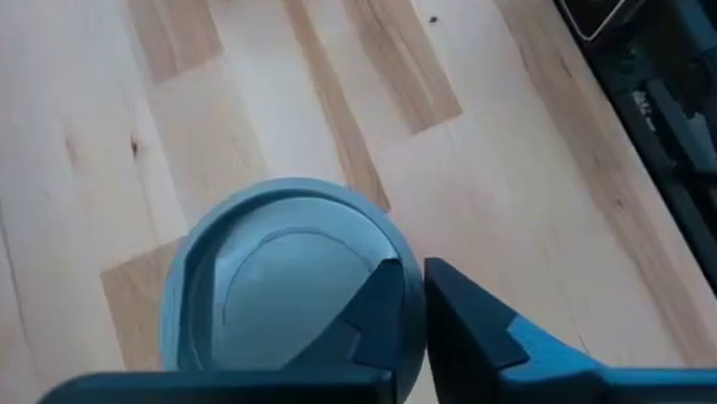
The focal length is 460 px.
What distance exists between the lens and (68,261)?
0.640 feet

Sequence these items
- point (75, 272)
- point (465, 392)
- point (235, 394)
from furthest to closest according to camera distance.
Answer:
1. point (75, 272)
2. point (465, 392)
3. point (235, 394)

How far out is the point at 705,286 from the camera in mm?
143

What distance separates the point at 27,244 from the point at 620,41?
0.248 metres

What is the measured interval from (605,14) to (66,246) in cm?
22.1

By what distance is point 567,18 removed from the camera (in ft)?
0.544

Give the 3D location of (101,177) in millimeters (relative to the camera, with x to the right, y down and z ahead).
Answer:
(-110, -11, 197)

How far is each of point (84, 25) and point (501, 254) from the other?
0.677 feet

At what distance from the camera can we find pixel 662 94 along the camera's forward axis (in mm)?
147

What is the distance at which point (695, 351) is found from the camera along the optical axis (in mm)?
141

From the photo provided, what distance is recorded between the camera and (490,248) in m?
0.161

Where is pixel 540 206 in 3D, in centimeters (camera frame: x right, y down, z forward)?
(6.5, 0.2, 15.9)

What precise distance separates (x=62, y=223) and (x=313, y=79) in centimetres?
12.5

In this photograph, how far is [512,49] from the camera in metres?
0.168

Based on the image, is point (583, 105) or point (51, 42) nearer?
point (583, 105)

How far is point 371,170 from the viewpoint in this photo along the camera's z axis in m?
0.174

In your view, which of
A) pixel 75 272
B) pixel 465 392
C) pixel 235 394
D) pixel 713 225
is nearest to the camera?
pixel 235 394

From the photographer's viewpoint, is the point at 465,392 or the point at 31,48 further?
the point at 31,48

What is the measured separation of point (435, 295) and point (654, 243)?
10.4cm

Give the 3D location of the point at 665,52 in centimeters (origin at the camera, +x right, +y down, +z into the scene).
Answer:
(9.1, -4.4, 13.1)

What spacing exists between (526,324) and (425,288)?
25 millimetres

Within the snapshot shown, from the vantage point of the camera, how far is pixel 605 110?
0.516ft

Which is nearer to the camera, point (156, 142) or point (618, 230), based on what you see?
point (618, 230)
